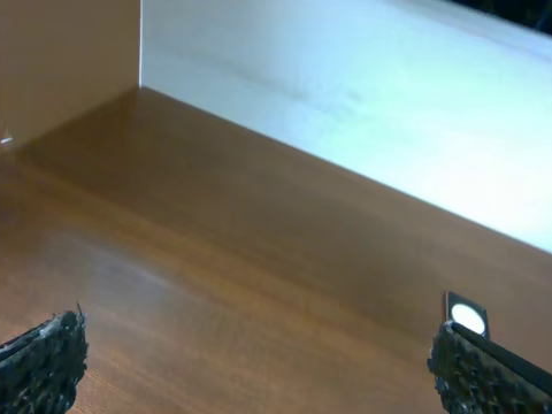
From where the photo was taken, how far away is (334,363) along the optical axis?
49.5 cm

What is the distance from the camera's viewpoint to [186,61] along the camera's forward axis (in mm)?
877

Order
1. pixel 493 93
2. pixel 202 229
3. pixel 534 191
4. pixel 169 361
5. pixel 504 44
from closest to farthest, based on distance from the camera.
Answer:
pixel 169 361 → pixel 202 229 → pixel 504 44 → pixel 493 93 → pixel 534 191

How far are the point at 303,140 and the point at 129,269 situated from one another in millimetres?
540

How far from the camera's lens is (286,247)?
0.642m

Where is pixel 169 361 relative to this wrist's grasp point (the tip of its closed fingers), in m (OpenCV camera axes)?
(-0.122, 0.148, 0.339)

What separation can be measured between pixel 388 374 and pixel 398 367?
2.3cm

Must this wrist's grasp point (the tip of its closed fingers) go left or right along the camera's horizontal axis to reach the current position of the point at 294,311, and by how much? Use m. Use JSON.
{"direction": "right", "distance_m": 0.031}

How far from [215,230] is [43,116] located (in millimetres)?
392

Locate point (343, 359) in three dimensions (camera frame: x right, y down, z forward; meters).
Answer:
(0.090, 0.206, 0.504)

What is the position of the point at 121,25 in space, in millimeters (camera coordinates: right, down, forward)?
(-334, -391, 793)

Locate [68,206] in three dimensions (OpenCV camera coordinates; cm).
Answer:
(-32.3, -0.1, 56.9)

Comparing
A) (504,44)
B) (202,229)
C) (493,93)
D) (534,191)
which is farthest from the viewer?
(534,191)

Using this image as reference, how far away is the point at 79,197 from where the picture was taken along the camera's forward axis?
0.589 metres

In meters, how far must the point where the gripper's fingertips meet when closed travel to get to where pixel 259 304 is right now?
0.451

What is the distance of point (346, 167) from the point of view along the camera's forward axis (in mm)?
918

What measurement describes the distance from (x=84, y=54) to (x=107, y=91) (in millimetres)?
115

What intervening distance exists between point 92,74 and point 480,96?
2.595 feet

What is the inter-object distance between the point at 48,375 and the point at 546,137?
36.32 inches

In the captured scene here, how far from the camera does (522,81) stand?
0.719 metres

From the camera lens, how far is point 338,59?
2.582 ft

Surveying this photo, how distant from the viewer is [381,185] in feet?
2.947

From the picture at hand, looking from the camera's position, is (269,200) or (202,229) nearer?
(202,229)

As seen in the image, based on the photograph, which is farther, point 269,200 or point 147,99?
point 147,99

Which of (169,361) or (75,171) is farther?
(75,171)

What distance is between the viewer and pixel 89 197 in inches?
23.43

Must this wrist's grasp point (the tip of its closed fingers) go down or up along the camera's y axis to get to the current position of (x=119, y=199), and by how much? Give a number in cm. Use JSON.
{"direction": "up", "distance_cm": 4.6}
